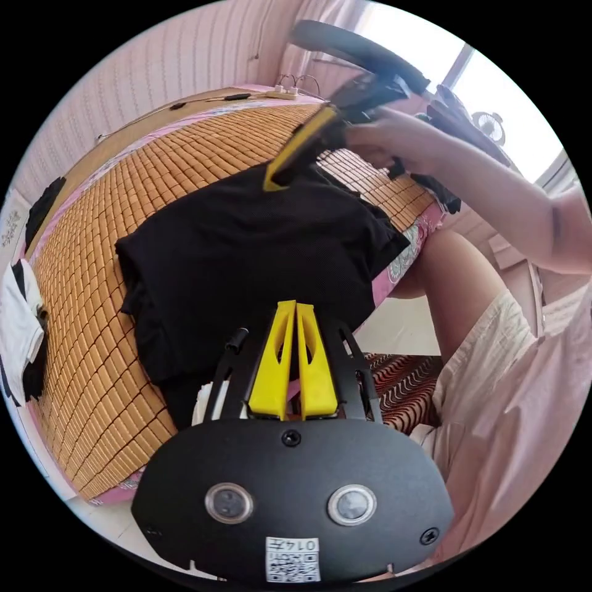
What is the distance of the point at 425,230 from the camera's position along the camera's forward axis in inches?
14.66

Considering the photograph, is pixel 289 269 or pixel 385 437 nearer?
pixel 385 437

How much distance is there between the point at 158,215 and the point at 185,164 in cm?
22.7

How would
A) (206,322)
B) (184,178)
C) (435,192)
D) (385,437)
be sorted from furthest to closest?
(435,192), (184,178), (206,322), (385,437)

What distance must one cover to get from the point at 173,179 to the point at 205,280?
32.0 centimetres

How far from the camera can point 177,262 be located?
0.675ft

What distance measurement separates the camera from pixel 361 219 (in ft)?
0.874

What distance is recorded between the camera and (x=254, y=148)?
0.345m

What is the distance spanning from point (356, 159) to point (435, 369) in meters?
0.596

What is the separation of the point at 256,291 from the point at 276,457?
198 millimetres

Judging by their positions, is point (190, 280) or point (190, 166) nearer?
point (190, 280)

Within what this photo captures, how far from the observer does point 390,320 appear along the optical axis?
91.6 centimetres

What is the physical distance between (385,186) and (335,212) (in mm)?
268

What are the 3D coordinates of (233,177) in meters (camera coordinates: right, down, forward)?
(-0.118, -0.224, 0.250)

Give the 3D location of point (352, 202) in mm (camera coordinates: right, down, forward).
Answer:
(97, -179, 274)

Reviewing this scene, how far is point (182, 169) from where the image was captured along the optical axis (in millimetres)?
292

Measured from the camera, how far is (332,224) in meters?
0.260

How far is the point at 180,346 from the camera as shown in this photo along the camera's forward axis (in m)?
0.176

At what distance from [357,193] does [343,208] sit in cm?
9.4

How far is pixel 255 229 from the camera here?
0.244 m

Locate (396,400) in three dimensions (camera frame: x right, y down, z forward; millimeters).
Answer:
(187, 189, 269)

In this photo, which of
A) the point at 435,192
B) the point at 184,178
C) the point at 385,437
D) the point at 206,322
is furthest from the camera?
the point at 435,192

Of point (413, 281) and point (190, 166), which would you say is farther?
point (413, 281)
